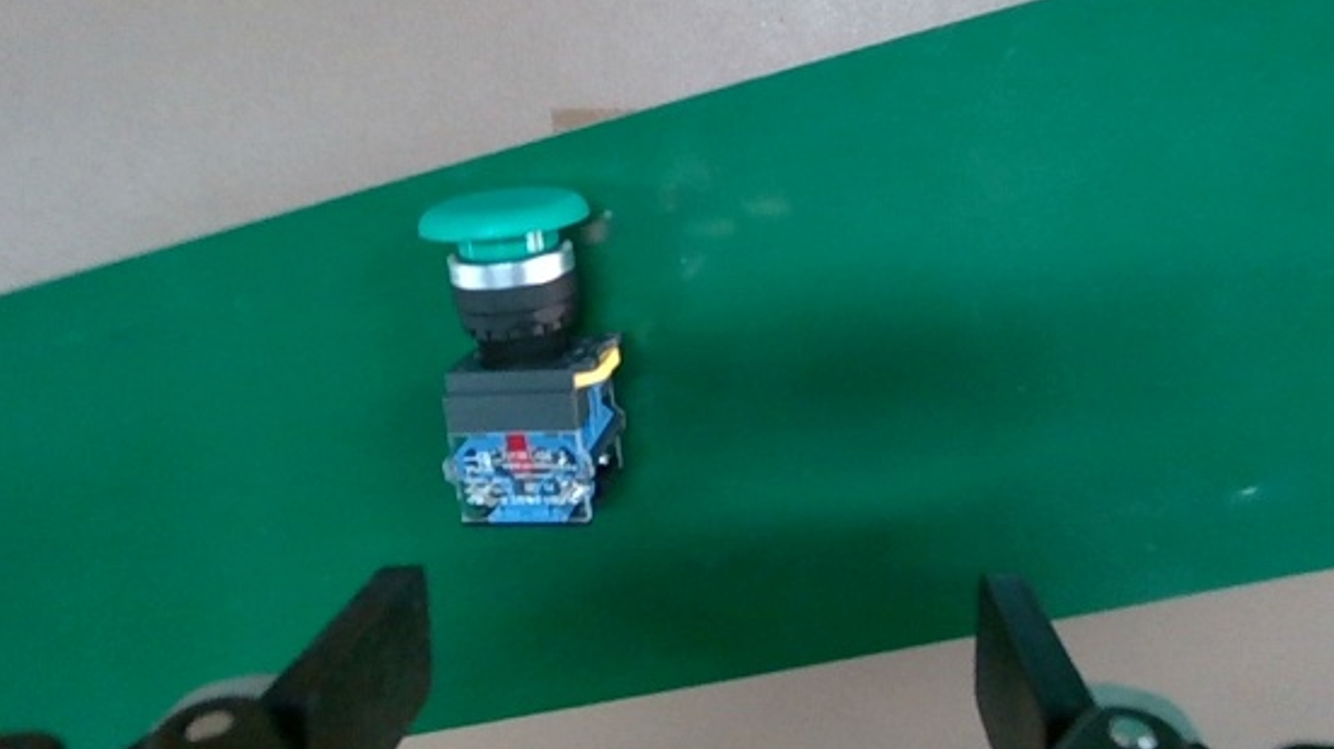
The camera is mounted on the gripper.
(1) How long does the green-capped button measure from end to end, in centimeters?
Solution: 3.9
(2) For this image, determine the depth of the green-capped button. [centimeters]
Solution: 21.7
